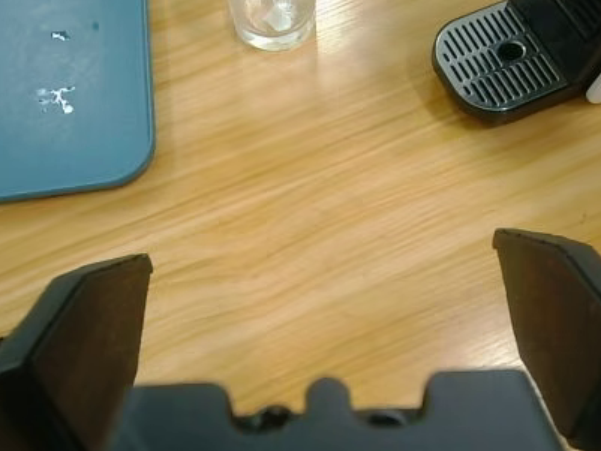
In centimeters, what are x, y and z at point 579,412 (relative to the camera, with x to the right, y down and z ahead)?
(5.3, 3.5, 7.8)

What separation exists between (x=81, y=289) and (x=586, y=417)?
101 millimetres

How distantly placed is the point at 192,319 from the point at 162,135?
143 millimetres

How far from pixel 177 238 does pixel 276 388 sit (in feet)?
0.41

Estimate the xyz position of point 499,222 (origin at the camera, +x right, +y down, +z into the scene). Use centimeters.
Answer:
(13.8, -0.2, 30.5)

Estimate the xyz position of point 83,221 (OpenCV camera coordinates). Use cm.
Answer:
(-15.2, -0.2, 32.3)

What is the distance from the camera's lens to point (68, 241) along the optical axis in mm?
318

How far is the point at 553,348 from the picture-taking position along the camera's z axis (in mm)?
89

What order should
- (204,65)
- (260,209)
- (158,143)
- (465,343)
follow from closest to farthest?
(465,343) < (260,209) < (158,143) < (204,65)

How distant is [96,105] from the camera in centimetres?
35.7

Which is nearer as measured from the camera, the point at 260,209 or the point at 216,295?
the point at 216,295

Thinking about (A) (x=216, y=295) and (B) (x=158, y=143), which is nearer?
(A) (x=216, y=295)

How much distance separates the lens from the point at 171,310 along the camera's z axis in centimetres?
29.4

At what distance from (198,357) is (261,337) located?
0.137 ft

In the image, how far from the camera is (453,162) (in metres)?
0.33

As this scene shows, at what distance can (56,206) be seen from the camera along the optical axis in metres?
0.33

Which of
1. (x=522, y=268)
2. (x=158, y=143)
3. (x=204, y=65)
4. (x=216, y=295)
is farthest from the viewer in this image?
(x=204, y=65)

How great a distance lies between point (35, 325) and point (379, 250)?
0.798 feet

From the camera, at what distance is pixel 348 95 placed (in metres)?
0.35

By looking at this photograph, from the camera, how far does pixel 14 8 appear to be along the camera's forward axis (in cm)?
40.0

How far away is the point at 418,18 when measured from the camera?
377mm

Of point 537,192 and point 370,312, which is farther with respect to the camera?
point 537,192

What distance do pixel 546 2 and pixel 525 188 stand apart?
12.3cm
